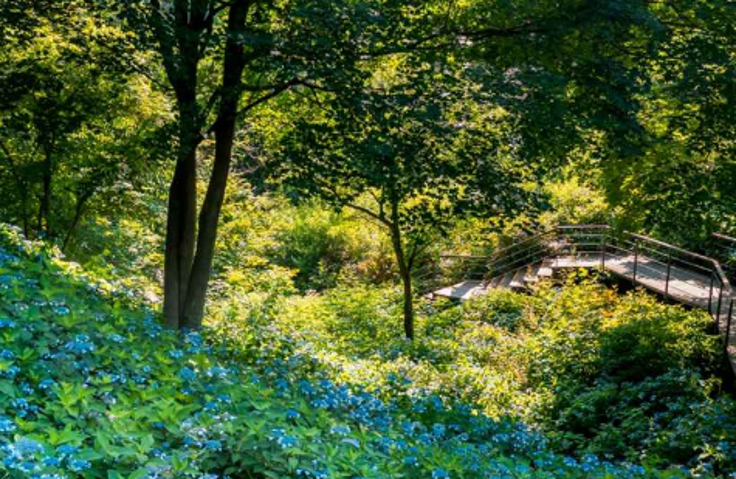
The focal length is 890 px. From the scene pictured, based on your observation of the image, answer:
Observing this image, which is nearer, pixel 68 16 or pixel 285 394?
pixel 285 394

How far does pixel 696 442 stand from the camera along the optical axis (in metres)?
10.3

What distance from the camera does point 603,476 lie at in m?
7.88

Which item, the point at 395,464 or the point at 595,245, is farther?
the point at 595,245

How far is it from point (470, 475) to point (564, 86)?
4.47 meters

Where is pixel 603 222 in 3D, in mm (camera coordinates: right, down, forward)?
(5582, -357, 21879)

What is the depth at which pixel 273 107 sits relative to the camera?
12563mm

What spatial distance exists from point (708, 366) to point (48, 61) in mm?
10242

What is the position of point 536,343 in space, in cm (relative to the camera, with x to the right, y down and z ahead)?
(284, 178, 1520)

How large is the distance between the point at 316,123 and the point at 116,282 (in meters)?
3.21

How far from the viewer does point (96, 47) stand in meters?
11.4

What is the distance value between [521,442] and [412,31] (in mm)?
4699

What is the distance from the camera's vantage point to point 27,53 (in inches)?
479

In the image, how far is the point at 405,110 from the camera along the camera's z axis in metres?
9.60

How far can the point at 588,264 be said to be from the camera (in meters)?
18.9

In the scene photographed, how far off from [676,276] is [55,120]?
11.9 m

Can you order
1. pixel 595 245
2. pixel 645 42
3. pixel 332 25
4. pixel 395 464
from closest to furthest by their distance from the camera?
pixel 395 464 → pixel 332 25 → pixel 645 42 → pixel 595 245

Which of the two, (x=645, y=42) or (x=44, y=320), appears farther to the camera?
(x=645, y=42)

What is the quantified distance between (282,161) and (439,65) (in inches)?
92.5

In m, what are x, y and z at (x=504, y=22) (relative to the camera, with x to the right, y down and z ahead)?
(1.58, -2.53, 10.94)

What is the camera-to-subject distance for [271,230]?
2425 cm

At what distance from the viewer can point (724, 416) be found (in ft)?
35.6

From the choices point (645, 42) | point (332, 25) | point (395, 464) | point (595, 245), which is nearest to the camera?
point (395, 464)
